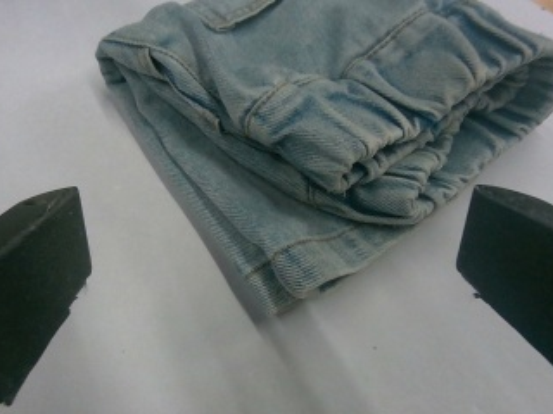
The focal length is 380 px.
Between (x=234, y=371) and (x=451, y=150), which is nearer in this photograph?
(x=234, y=371)

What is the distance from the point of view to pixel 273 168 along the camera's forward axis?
0.535ft

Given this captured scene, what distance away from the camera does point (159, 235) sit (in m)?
0.160

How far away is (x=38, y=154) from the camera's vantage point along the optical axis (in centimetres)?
17.2

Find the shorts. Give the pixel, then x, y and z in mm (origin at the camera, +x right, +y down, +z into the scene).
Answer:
(329, 130), at (18, -27, 134)

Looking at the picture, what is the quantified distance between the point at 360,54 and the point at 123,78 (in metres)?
0.119

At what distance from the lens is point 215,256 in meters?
0.159

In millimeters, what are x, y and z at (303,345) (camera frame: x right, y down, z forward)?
(10, 53, 145)

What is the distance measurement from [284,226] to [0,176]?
133mm

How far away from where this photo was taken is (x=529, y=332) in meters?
0.069

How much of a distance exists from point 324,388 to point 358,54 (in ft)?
0.460

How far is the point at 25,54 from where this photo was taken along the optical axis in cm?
20.7

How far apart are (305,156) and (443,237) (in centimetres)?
8.9

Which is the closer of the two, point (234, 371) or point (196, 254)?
point (234, 371)

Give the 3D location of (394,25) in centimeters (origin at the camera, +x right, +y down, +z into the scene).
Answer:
(5.1, -7.9, 16.7)

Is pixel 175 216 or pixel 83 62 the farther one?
pixel 83 62

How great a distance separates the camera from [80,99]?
0.641ft

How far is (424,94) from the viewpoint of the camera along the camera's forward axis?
15.5cm
